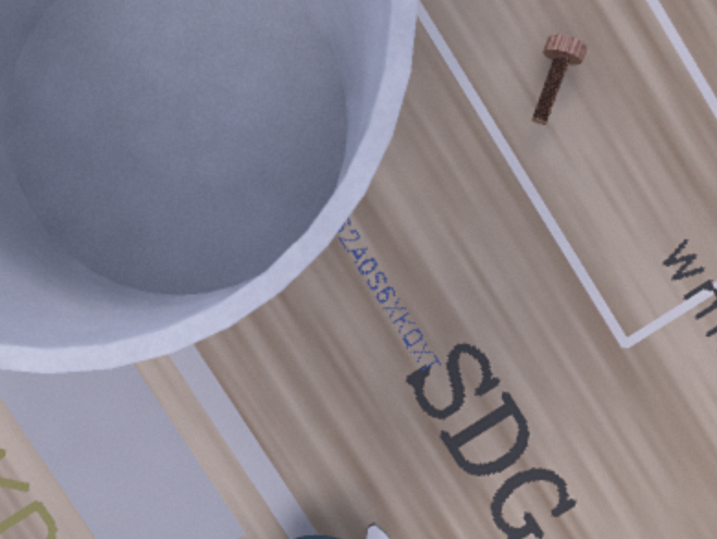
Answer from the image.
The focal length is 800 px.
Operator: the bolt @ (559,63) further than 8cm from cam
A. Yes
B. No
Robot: A. Yes
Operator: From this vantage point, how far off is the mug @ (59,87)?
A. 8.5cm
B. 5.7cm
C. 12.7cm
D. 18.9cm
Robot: D. 18.9cm
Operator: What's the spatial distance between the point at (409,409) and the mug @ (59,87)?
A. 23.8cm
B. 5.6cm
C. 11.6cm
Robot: C. 11.6cm
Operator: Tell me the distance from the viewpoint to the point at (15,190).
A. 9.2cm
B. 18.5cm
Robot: B. 18.5cm
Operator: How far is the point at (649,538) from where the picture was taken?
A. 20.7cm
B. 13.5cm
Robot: A. 20.7cm
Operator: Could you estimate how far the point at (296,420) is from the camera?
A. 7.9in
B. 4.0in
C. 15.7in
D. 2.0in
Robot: A. 7.9in
